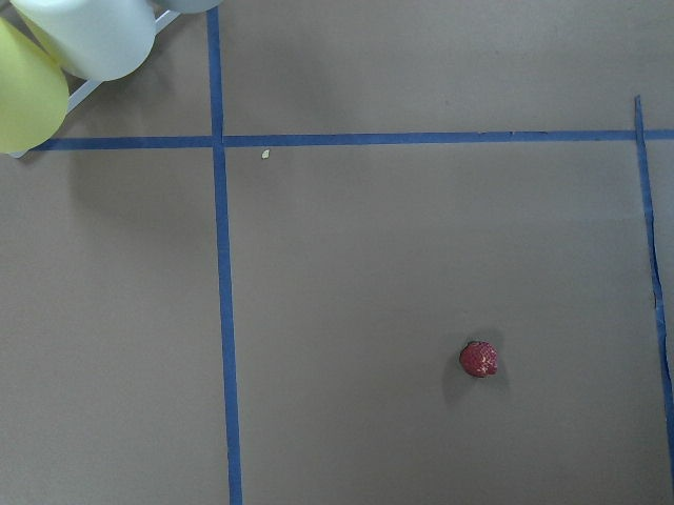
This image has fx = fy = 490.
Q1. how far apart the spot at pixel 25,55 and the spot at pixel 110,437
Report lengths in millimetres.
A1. 278

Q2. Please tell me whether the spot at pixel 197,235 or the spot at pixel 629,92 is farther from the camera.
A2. spot at pixel 629,92

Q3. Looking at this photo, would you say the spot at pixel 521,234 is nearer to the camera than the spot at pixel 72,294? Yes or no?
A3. No

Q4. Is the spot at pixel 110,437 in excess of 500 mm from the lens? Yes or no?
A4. No

